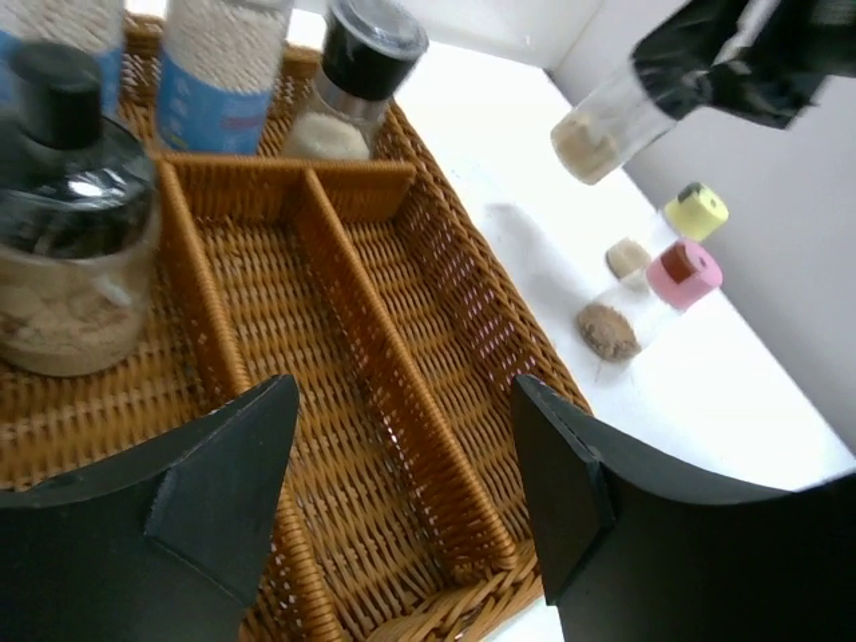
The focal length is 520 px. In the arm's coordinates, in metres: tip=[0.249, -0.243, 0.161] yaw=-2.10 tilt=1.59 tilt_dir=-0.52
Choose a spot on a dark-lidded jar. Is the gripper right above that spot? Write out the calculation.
Dark-lidded jar: pixel (78, 197)
Where the gripper would land: (274, 536)
Offset right in the picture ≈ -0.107 m
Offset up in the picture ≈ 0.059 m
Picture right, in the arm's axes = (cos(yaw), sin(yaw)) = (cos(-2.10), sin(-2.10)) = (-0.505, -0.863)
Picture up, in the arm's axes = (-sin(yaw), cos(yaw)) = (0.863, -0.505)
Move = offset right × picture right + offset up × picture up = -0.107 × (-0.505, -0.863) + 0.059 × (0.863, -0.505) = (0.105, 0.063) m
Goal = tip + move = (0.249, -0.243) + (0.105, 0.063) = (0.354, -0.180) m
Distance to move = √(0.105² + 0.063²) = 0.122 m
Lined up (within 0.02 m)? 0.122 ≥ 0.02, so no
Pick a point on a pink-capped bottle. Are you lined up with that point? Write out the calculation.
Pink-capped bottle: pixel (622, 321)
Where the gripper would land: (274, 536)
Offset right in the picture ≈ 0.249 m
Offset up in the picture ≈ 0.205 m
Picture right, in the arm's axes = (cos(yaw), sin(yaw)) = (cos(-2.10), sin(-2.10)) = (-0.505, -0.863)
Picture up, in the arm's axes = (-sin(yaw), cos(yaw)) = (0.863, -0.505)
Move = offset right × picture right + offset up × picture up = 0.249 × (-0.505, -0.863) + 0.205 × (0.863, -0.505) = (0.051, -0.318) m
Goal = tip + move = (0.249, -0.243) + (0.051, -0.318) = (0.300, -0.561) m
Distance to move = √(0.051² + (-0.318)²) = 0.322 m
Lined up (within 0.02 m)? 0.322 ≥ 0.02, so no
